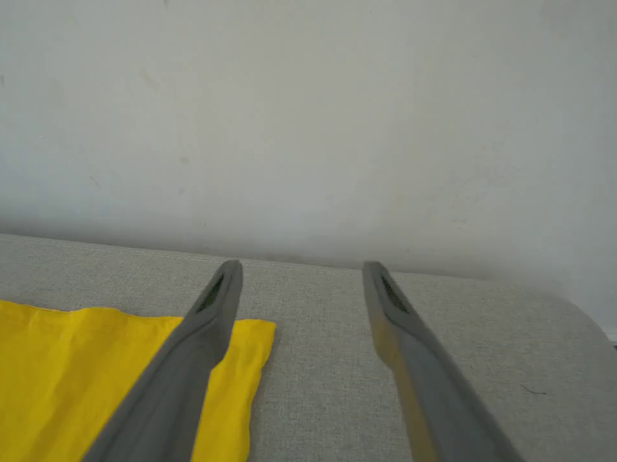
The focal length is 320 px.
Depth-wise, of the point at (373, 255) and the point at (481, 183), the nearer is the point at (481, 183).
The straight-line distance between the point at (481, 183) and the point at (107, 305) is 37.1 cm.
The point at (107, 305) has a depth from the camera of 28.3 cm.
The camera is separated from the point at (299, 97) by 25.8 cm.
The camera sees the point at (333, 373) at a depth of 25.4 cm.
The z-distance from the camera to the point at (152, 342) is 25.9 cm.
